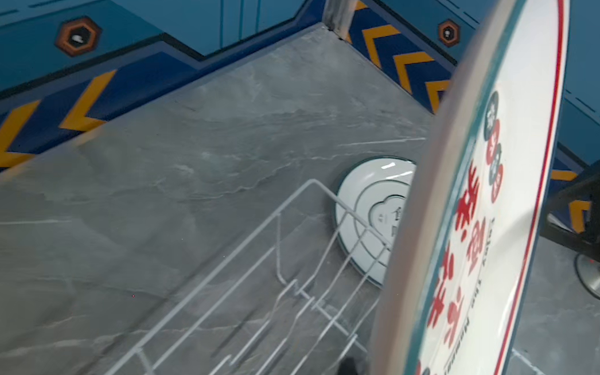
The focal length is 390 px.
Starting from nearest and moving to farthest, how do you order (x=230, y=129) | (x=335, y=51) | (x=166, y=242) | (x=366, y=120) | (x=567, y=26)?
(x=567, y=26) < (x=166, y=242) < (x=230, y=129) < (x=366, y=120) < (x=335, y=51)

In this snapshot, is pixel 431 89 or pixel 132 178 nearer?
pixel 132 178

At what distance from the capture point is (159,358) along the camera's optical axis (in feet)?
1.349

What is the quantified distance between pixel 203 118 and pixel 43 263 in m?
0.236

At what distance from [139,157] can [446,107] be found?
1.650 feet

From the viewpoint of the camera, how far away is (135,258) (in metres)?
0.456

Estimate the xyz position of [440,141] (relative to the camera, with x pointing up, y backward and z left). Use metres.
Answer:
(0.008, -0.065, -0.025)

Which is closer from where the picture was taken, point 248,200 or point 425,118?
point 248,200

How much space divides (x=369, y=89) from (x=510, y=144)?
21.16 inches

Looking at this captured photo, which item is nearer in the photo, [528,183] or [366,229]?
[528,183]

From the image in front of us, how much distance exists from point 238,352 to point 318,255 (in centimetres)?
13.3

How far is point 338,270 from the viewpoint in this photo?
0.484 m

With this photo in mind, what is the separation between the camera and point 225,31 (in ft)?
1.985

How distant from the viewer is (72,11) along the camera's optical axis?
1.420ft

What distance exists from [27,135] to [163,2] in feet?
0.684

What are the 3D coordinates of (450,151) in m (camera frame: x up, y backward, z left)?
(0.006, -0.063, -0.026)

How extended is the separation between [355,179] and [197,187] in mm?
203

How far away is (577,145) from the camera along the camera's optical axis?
0.569 m

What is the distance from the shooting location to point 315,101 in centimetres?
62.6

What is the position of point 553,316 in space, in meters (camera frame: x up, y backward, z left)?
(-0.170, -0.498, -0.357)

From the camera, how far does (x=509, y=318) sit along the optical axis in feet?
0.666

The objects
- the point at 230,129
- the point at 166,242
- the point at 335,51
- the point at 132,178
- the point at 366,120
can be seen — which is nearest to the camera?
the point at 166,242

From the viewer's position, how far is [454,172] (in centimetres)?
6.3
